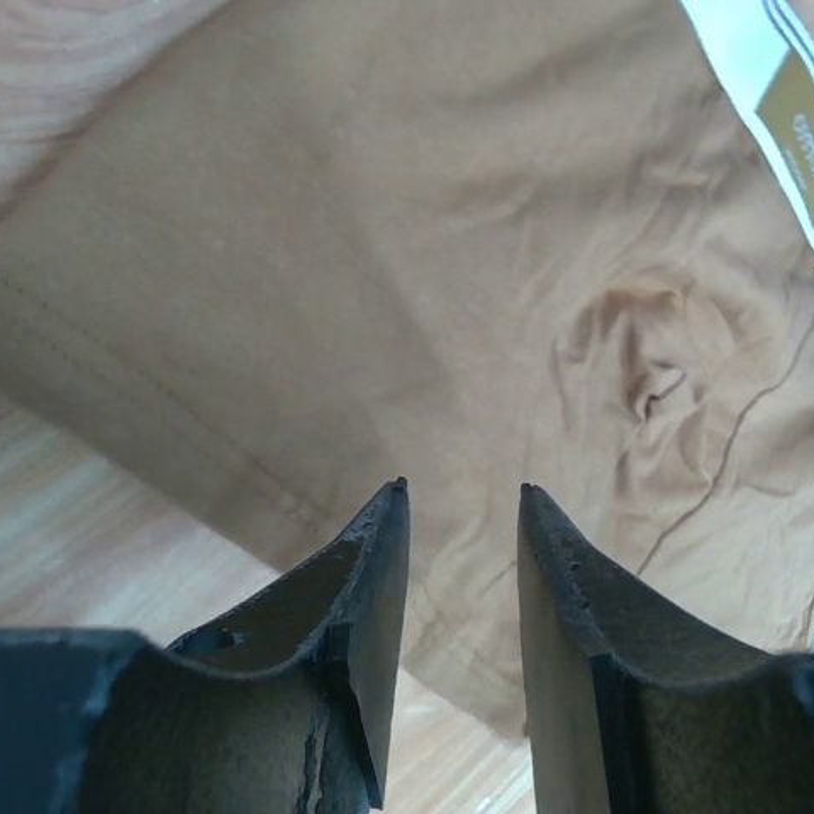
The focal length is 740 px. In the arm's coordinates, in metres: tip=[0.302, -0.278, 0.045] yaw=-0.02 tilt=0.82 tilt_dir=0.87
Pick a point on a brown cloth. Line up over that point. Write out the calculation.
Brown cloth: pixel (409, 250)
Spot straight below the gripper: (383, 452)
Error right in the image ≈ 0.006 m
Error up in the image ≈ 0.048 m
Image right, in the arm's axes = (cos(yaw), sin(yaw)) = (cos(-0.02), sin(-0.02)) = (1.000, -0.020)
Image up, in the arm's axes = (-sin(yaw), cos(yaw)) = (0.020, 1.000)
Move = error right × image right + error up × image up = 0.006 × (1.000, -0.020) + 0.048 × (0.020, 1.000) = (0.007, 0.048) m
Target = tip + move = (0.302, -0.278) + (0.007, 0.048) = (0.309, -0.230) m
Length of the move = √(0.007² + 0.048²) = 0.049 m
Lined up before the move (within 0.02 m)? 0.049 ≥ 0.02, so no
